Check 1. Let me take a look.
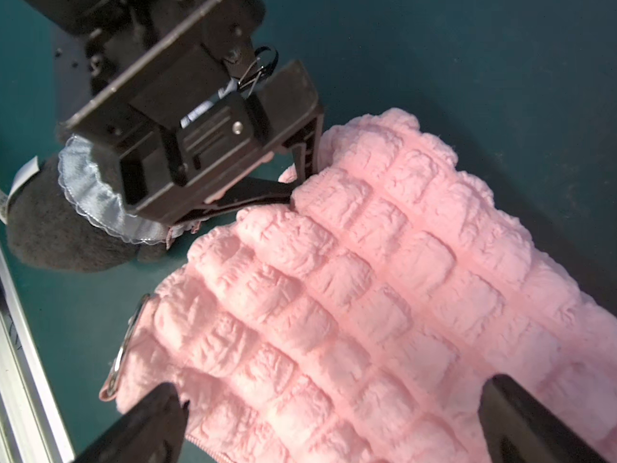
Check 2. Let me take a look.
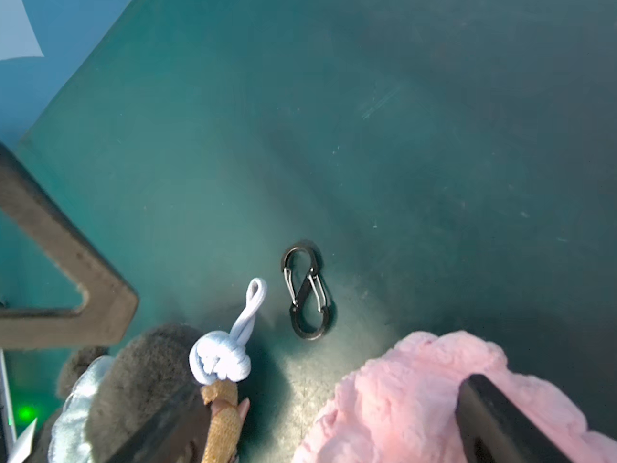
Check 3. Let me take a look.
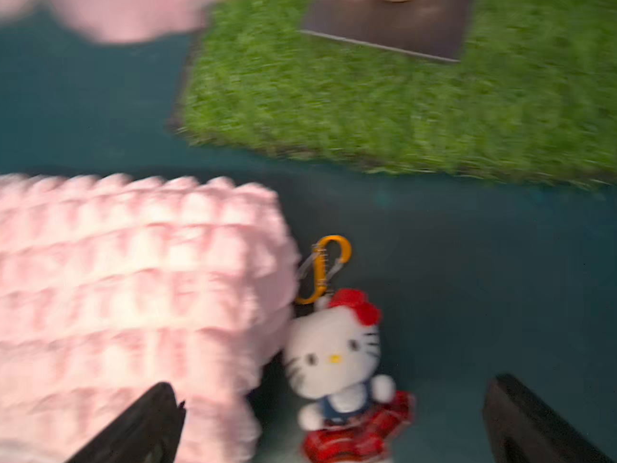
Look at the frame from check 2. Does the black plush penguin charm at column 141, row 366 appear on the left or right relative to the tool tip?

Left

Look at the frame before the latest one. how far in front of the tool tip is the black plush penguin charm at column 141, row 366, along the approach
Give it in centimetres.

3.4 cm

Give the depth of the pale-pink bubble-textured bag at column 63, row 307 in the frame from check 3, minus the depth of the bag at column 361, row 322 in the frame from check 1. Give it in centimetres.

4.4 cm

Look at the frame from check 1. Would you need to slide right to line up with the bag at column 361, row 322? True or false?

True

